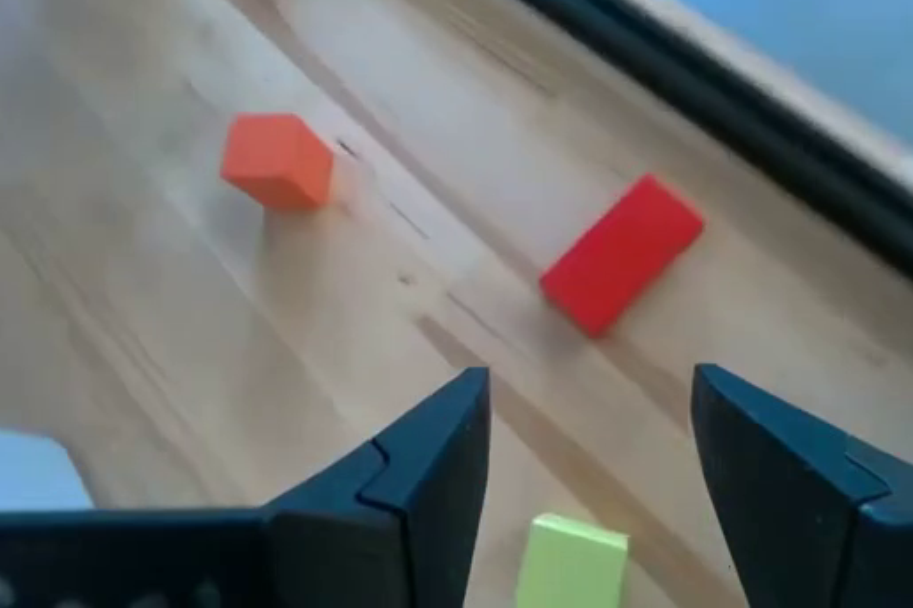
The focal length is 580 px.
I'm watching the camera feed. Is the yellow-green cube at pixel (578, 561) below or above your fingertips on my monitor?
below
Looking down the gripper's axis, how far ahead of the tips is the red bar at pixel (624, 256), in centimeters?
11 centimeters
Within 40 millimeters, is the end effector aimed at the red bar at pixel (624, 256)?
yep
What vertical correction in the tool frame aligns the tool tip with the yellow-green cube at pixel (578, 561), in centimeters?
down by 8 centimeters
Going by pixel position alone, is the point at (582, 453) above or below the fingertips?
below
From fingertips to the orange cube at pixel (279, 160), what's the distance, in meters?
0.18 meters
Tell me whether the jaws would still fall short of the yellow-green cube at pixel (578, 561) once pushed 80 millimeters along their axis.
nope
